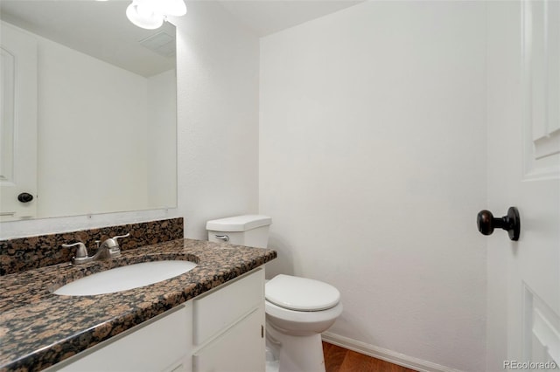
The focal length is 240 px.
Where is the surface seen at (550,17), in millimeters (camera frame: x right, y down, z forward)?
(393, -244, 355)

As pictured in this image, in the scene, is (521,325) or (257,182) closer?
(521,325)

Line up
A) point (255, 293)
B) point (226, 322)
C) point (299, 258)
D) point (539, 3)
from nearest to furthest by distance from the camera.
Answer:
point (539, 3) < point (226, 322) < point (255, 293) < point (299, 258)

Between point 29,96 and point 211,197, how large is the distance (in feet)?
2.93

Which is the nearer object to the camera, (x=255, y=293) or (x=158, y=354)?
(x=158, y=354)

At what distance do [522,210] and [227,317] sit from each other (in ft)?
2.50

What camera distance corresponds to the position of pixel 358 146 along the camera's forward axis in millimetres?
1595

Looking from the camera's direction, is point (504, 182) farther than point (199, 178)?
No

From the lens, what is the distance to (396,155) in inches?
58.6

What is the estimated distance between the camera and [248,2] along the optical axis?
1578 mm

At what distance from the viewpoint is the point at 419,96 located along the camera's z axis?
143 cm

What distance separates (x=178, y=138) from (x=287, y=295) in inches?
40.3

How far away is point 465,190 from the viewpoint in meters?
1.32

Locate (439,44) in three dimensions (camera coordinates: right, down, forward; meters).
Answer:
(0.90, -0.80, 1.38)

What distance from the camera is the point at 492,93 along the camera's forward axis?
1089mm

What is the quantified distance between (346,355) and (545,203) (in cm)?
161

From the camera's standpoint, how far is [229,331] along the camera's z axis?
0.76 m

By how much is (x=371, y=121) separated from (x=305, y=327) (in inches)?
48.9

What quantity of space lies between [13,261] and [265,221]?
108 centimetres

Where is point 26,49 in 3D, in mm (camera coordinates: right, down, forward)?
(-833, -450, 806)

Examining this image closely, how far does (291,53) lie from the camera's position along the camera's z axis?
1.83 metres

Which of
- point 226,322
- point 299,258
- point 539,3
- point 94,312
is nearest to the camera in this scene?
point 539,3

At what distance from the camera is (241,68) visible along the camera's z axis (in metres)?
1.77
